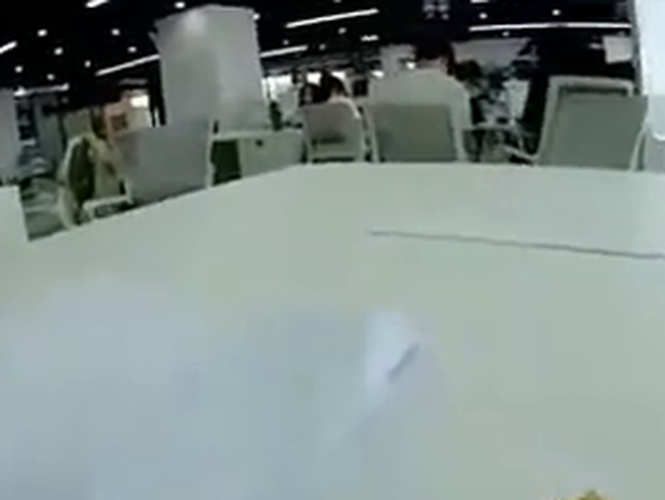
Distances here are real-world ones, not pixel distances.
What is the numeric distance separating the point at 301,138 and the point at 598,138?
114.54 inches

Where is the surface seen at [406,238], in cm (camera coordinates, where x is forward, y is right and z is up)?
(50.7, 7.2, 1.1)

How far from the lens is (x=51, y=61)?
4.59 m

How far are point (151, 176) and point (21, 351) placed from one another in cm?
244.5

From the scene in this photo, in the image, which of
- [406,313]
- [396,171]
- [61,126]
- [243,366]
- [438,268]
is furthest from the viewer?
[61,126]

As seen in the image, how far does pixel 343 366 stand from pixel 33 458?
0.527 ft

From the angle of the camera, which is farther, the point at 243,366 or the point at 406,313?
the point at 406,313

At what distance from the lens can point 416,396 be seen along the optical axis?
24.0 cm

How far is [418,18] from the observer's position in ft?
9.40

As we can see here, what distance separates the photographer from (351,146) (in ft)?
12.32

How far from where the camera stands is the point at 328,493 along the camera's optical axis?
0.18 metres

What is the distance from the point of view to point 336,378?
10.20 inches

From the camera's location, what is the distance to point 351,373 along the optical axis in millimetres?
265

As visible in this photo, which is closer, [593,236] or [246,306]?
[246,306]

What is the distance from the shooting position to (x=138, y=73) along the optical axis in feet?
16.68

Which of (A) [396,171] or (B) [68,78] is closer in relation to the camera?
(A) [396,171]

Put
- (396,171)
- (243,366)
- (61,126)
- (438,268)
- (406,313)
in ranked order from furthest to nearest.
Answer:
(61,126)
(396,171)
(438,268)
(406,313)
(243,366)

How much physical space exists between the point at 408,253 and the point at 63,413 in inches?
12.60

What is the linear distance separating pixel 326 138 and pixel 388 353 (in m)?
3.66

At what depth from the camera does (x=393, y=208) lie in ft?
2.13

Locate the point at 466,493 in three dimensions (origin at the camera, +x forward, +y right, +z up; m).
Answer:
(0.171, 0.051, -0.086)

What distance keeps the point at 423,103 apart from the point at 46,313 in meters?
2.12

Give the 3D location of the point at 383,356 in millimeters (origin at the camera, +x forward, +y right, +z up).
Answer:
(278, 28, -57)
